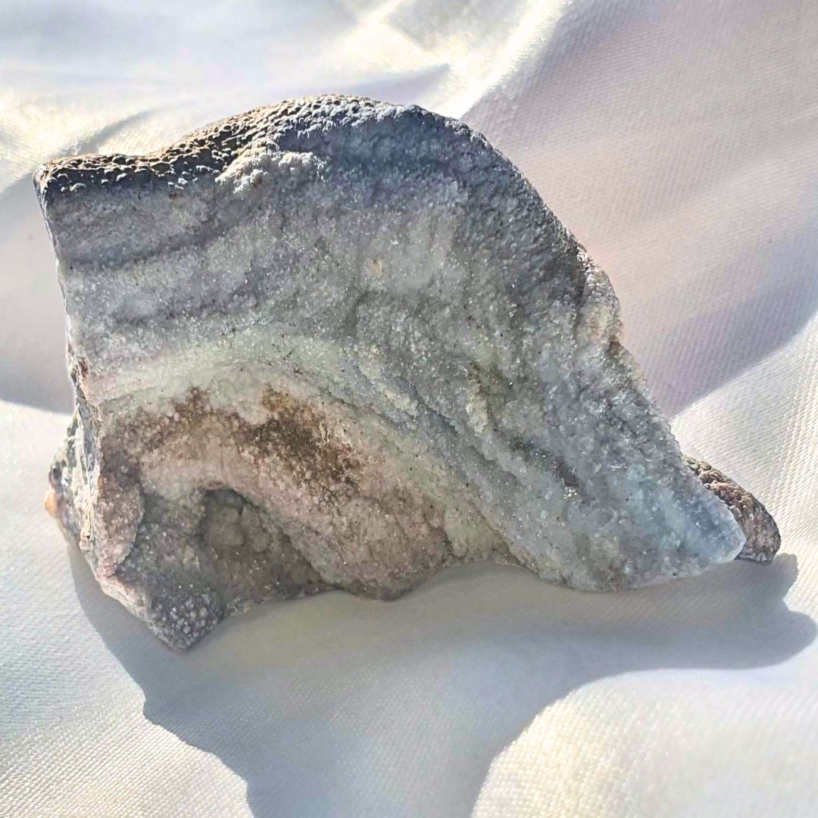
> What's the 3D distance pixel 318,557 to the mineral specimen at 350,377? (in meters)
That's roughly 0.026 meters.
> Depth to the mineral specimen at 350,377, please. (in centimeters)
Depth: 18.4 centimeters.
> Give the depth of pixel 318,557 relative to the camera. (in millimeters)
197 millimeters, roughly.
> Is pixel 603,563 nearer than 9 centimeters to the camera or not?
No
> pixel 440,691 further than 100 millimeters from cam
Yes
